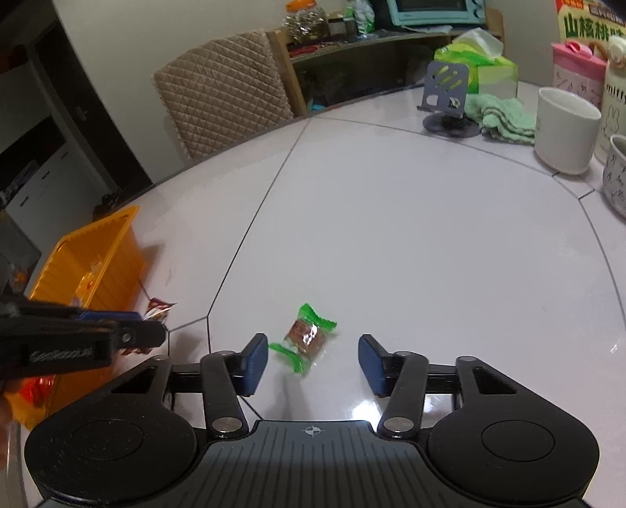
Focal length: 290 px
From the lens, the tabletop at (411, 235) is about 244 mm away.
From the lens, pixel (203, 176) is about 433 mm away.
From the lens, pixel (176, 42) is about 799 mm away.
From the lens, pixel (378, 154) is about 335 mm away.
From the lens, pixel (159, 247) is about 341 mm away.
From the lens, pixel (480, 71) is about 314 mm away.
